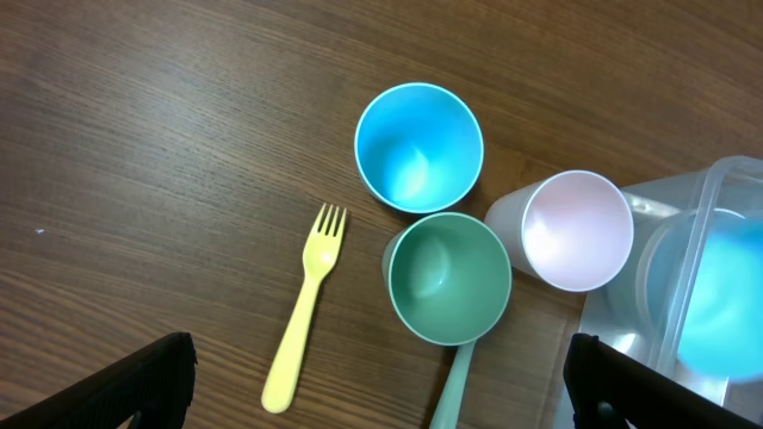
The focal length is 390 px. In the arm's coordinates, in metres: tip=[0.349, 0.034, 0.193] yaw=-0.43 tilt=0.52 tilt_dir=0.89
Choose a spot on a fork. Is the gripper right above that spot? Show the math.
Fork: pixel (324, 238)
Where the gripper would land: (342, 269)
Offset right in the image ≈ -0.014 m
Offset up in the image ≈ 0.024 m
Image right, in the arm's axes = (cos(yaw), sin(yaw)) = (cos(-0.43), sin(-0.43)) = (0.909, -0.417)
Image up, in the arm's axes = (-sin(yaw), cos(yaw)) = (0.417, 0.909)
Move = offset right × image right + offset up × image up = -0.014 × (0.909, -0.417) + 0.024 × (0.417, 0.909) = (-0.003, 0.028) m
Target = tip + move = (0.349, 0.034) + (-0.003, 0.028) = (0.346, 0.062) m
Length of the move = √((-0.003)² + 0.028²) = 0.028 m
Lined up (within 0.02 m)? 0.028 ≥ 0.02, so no
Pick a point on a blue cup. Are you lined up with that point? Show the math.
Blue cup: pixel (420, 148)
Where the gripper would land: (342, 269)
Offset right in the image ≈ 0.058 m
Offset up in the image ≈ 0.096 m
Image right, in the arm's axes = (cos(yaw), sin(yaw)) = (cos(-0.43), sin(-0.43)) = (0.909, -0.417)
Image up, in the arm's axes = (-sin(yaw), cos(yaw)) = (0.417, 0.909)
Move = offset right × image right + offset up × image up = 0.058 × (0.909, -0.417) + 0.096 × (0.417, 0.909) = (0.093, 0.063) m
Target = tip + move = (0.349, 0.034) + (0.093, 0.063) = (0.442, 0.097) m
Length of the move = √(0.093² + 0.063²) = 0.112 m
Lined up (within 0.02 m)? 0.112 ≥ 0.02, so no
